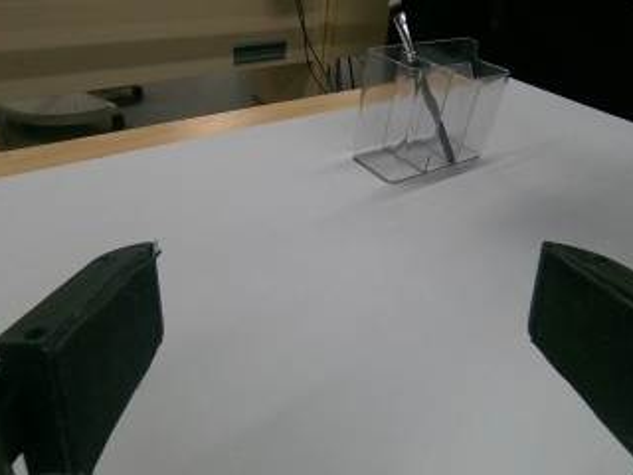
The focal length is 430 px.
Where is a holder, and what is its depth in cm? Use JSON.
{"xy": [432, 94], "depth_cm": 34.4}
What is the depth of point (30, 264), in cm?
27.7
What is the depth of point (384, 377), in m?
0.225
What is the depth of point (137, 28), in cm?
130.2
